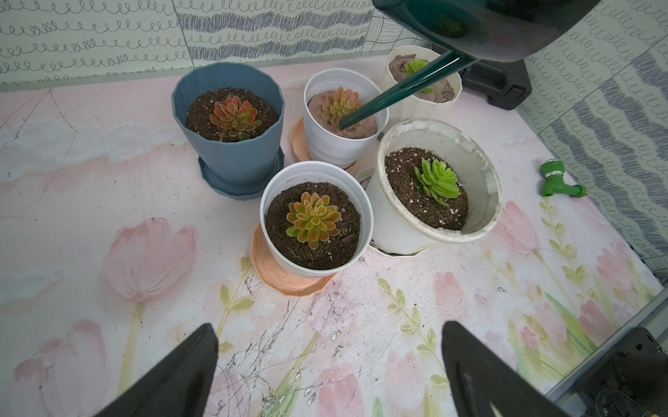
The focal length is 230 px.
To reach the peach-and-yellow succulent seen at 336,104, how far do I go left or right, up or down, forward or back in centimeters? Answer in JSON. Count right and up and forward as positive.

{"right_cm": 1.1, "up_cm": 5.4, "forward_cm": 30.0}

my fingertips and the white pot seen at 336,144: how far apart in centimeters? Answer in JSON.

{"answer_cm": 26.5}

